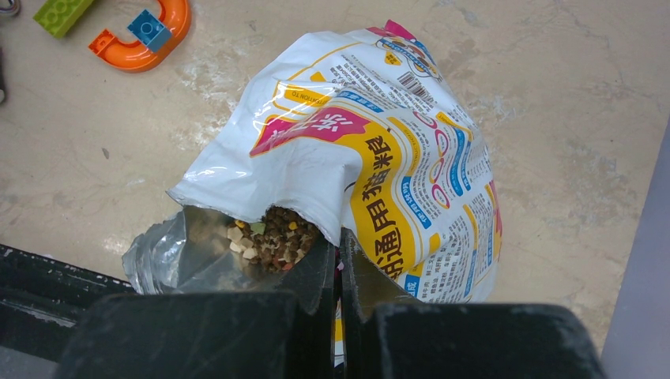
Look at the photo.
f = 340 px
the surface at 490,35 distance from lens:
434 mm
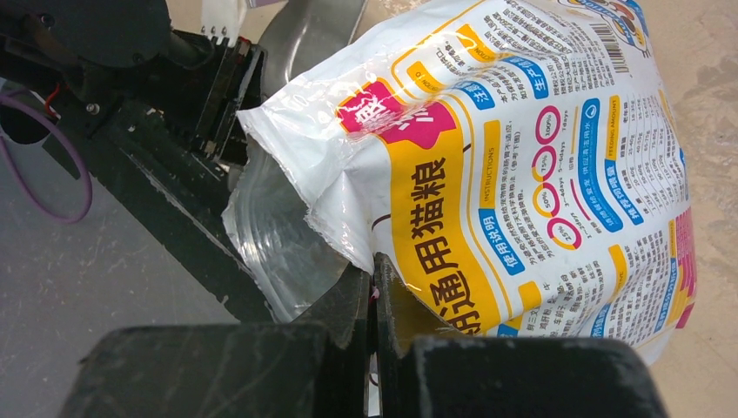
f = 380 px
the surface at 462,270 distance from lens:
156 mm
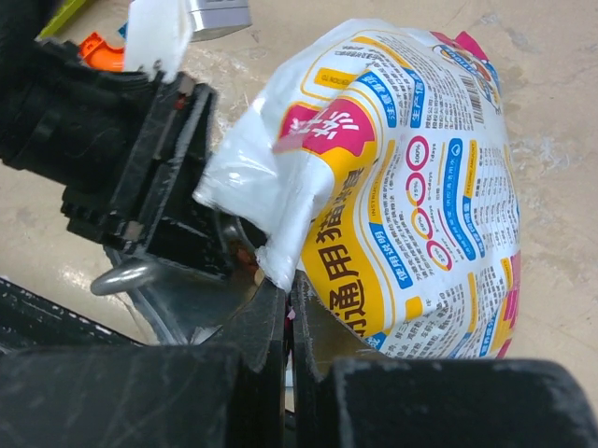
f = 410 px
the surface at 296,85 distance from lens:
185 mm
